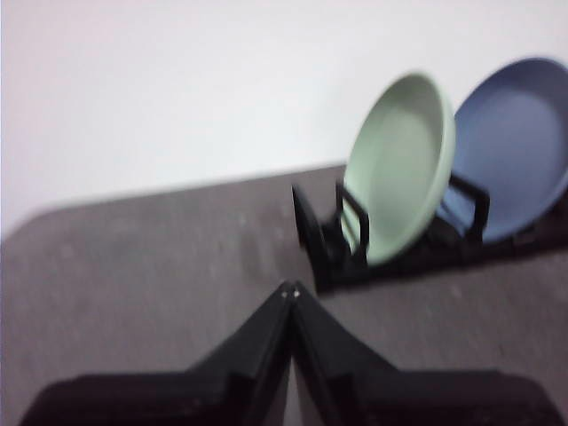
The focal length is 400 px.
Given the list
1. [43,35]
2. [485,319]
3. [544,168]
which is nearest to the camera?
[485,319]

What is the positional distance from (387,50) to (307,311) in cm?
71.5

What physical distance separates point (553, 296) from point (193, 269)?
0.357 metres

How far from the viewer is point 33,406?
0.172 feet

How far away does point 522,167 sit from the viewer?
409mm

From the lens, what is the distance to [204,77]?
2.289 ft

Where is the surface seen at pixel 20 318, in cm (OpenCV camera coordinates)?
(-27.6, 10.7, 41.4)

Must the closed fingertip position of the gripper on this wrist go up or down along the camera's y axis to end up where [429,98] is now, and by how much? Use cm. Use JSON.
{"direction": "up", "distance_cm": 13.3}

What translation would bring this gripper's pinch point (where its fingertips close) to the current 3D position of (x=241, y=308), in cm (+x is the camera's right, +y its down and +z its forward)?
(-4.7, 6.4, 25.3)

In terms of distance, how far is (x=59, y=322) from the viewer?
1.304 ft

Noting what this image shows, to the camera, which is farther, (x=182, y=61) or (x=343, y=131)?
(x=343, y=131)

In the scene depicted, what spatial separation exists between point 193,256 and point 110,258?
111 mm

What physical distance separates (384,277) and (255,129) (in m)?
0.442

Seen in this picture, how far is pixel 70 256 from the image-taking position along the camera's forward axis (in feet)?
1.759

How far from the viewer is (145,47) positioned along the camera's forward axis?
2.191 feet

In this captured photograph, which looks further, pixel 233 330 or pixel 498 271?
pixel 498 271

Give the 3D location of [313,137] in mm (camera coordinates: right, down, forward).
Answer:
(44, -146, 767)

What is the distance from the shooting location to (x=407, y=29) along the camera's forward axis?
714mm

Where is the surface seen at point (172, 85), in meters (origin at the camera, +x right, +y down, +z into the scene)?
(-0.203, -0.221, 0.696)

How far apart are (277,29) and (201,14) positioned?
0.127 metres

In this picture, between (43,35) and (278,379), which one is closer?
(278,379)

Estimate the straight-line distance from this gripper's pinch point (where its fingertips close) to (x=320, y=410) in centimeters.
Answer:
5.3

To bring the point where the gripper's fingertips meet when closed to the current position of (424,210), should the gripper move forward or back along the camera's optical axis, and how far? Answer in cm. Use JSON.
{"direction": "forward", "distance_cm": 19.4}

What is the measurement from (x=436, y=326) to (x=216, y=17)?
58.5 centimetres

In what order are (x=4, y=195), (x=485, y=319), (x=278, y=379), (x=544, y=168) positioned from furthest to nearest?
(x=4, y=195) → (x=544, y=168) → (x=485, y=319) → (x=278, y=379)

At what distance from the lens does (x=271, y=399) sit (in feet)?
0.304

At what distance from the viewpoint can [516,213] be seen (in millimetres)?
397
